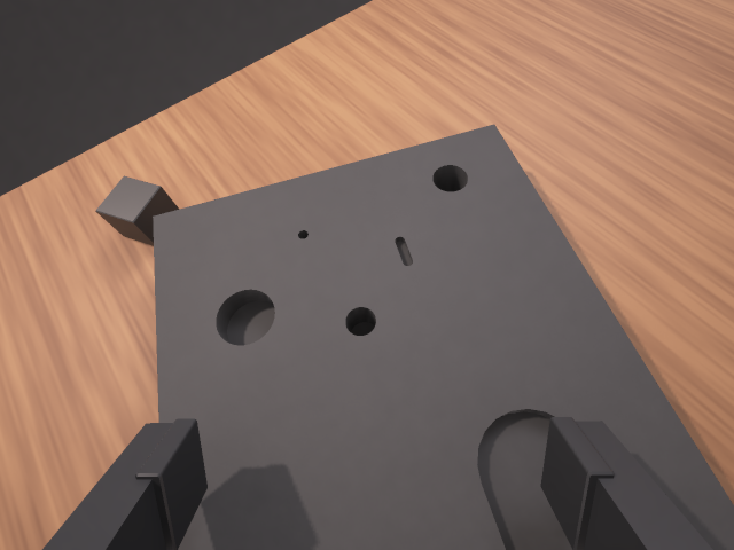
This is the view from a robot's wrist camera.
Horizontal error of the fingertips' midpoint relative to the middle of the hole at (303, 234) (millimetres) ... 100
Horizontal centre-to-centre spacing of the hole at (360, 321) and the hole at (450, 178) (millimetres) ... 84
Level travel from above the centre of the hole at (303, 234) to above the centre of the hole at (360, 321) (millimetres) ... 51
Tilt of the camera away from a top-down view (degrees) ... 28
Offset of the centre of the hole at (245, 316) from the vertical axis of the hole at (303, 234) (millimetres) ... 45
